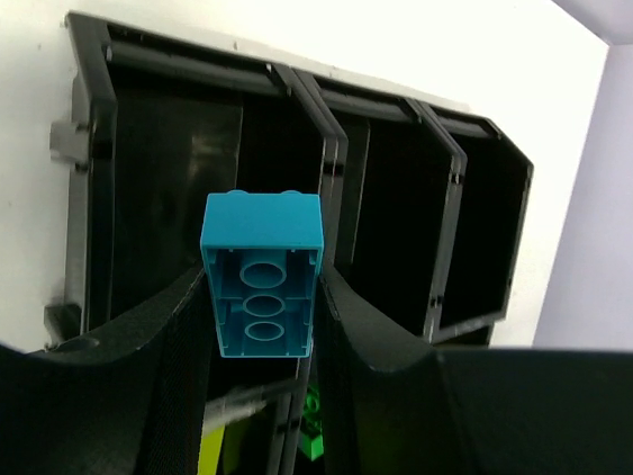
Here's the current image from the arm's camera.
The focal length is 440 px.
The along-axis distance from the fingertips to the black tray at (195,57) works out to 11.2 centimetres.
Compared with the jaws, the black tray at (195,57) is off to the left.
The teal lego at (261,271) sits 1.9 centimetres from the gripper's fingertips.
